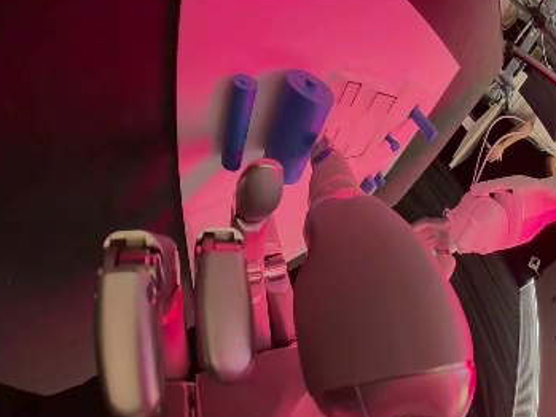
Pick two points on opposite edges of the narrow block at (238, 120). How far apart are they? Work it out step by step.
Physical span ≈ 5.0 cm
Opposite edges: (232, 171), (244, 75)
Span in pixels = √((244 - 232)² + (171 - 75)²) = 97 px
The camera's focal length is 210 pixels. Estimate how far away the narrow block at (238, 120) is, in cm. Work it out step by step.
Depth = focal length × physical span / span in pixels = 210 × 5.0 / 97 = 10.8 cm
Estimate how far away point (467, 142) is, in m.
1.367
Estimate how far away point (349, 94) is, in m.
0.154
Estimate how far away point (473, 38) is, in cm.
22.7
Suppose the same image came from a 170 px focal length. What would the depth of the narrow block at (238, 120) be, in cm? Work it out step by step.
Depth = focal length × physical span / span in pixels = 170 × 5.0 / 97 = 8.8 cm
